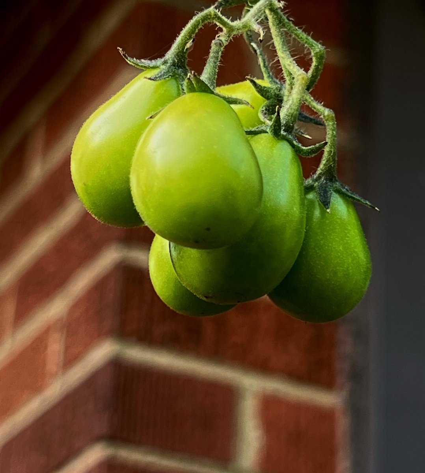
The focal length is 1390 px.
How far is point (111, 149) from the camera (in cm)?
42.7
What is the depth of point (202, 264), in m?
0.422
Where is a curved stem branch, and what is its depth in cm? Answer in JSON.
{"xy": [330, 138], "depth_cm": 44.7}
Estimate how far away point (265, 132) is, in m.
0.436
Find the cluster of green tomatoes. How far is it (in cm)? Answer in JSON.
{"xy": [217, 202], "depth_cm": 39.7}
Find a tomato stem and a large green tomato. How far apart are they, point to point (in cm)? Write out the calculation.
Tomato stem: at (214, 59), depth ≈ 43.1 cm
Large green tomato: at (259, 243), depth ≈ 41.6 cm
Gap across the image ≈ 5.8 cm
Depth gap = 43.1 - 41.6 = 1.5 cm
Distance = √(gap across the image² + depth gap²) = √(5.8² + 1.5²) = 6.0 cm
